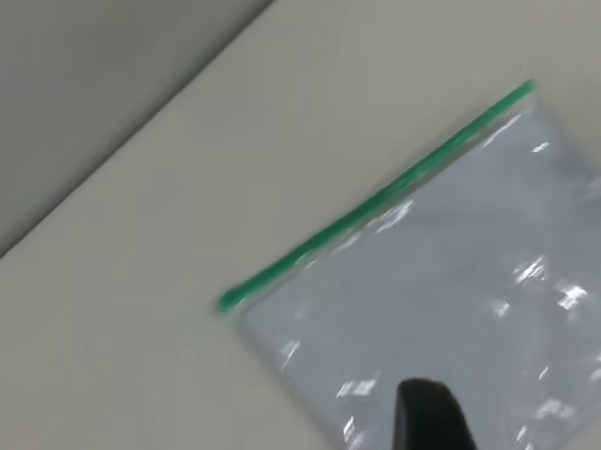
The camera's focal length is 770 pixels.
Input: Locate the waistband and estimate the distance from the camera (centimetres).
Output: No waistband in view, so I can't say.
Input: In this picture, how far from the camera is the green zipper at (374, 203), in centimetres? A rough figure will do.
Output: 60 cm.
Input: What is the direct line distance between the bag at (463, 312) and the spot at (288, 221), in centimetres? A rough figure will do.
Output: 15 cm.
